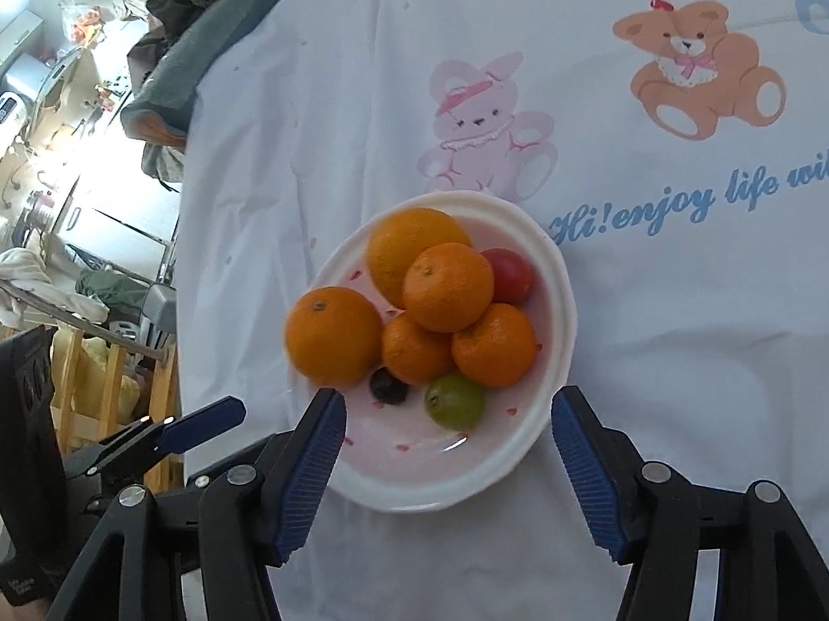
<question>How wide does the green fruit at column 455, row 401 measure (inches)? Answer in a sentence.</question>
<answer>The estimated width of the green fruit at column 455, row 401 is 1.2 inches.</answer>
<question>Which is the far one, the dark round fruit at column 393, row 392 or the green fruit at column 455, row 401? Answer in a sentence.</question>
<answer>Of the dark round fruit at column 393, row 392 and the green fruit at column 455, row 401, the camera is farther from the dark round fruit.</answer>
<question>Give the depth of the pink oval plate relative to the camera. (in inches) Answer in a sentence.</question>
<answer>Along the camera's viewing axis, the pink oval plate is 8.6 inches out.</answer>
